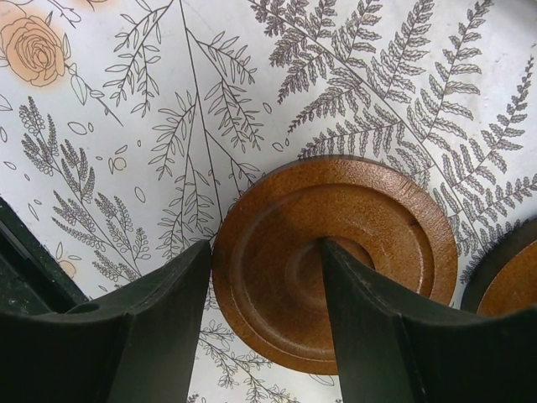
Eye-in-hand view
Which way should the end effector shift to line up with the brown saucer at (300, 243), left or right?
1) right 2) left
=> 1) right
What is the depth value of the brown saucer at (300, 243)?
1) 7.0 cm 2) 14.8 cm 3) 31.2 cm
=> 2) 14.8 cm
